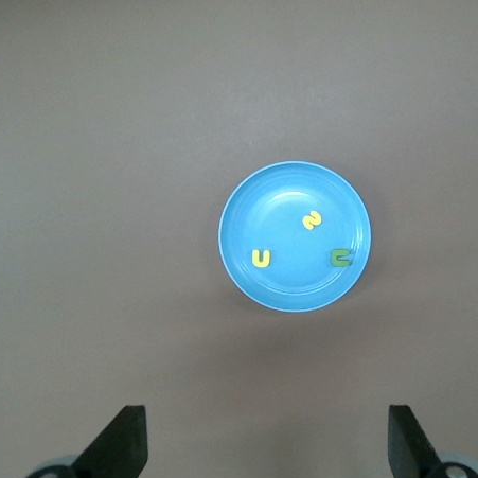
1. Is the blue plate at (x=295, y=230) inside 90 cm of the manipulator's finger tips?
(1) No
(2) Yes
2
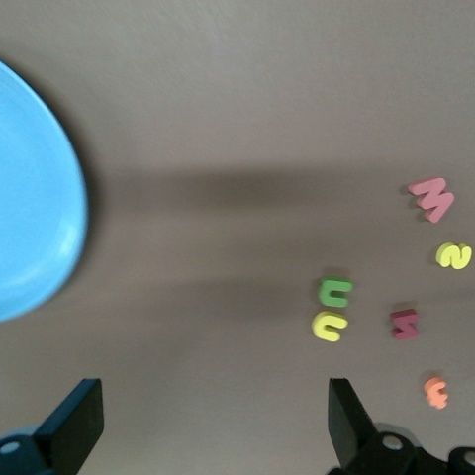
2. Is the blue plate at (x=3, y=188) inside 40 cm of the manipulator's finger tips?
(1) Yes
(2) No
1
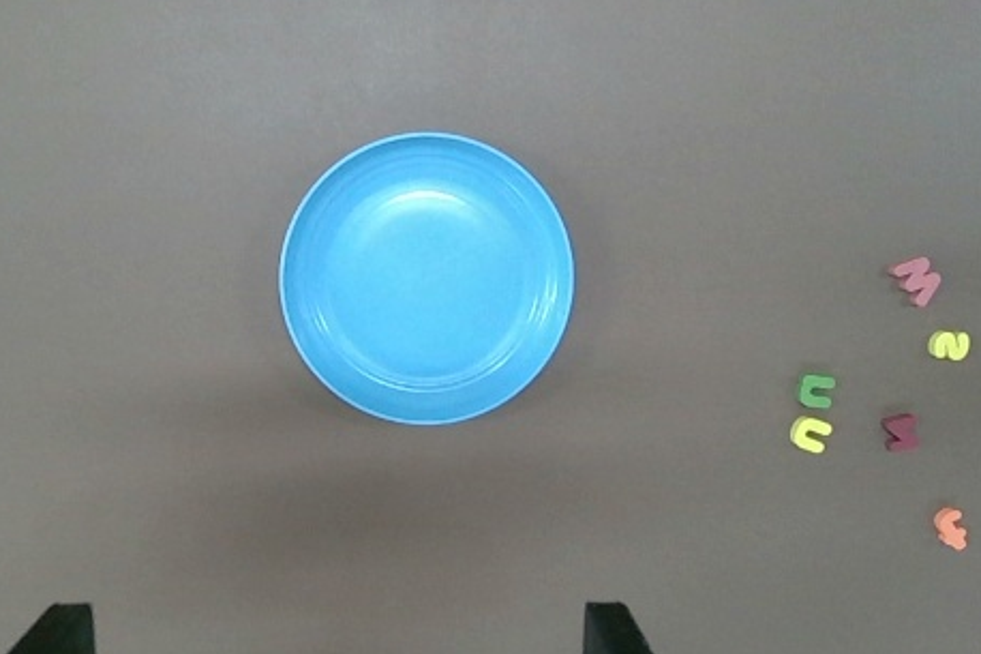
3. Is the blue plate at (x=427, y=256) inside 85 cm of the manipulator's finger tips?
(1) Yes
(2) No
1
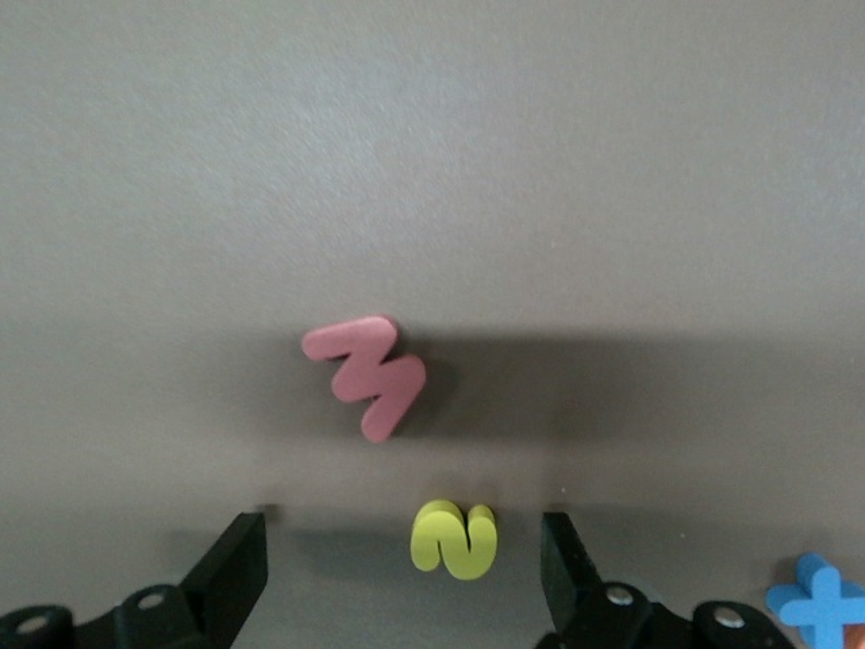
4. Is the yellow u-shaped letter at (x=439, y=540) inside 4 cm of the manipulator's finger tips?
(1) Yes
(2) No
1
